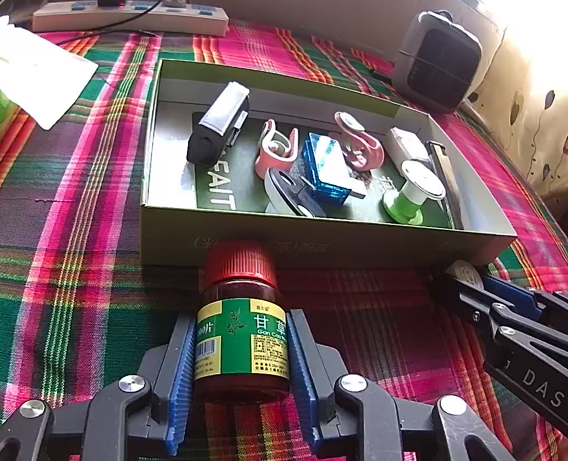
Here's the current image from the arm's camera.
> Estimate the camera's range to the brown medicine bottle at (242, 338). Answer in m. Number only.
0.10
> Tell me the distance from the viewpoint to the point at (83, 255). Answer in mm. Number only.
128
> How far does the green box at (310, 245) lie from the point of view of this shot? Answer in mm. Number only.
147
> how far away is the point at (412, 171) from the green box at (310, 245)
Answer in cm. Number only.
10
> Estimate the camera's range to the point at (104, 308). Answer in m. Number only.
0.12
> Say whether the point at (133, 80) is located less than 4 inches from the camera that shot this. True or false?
false
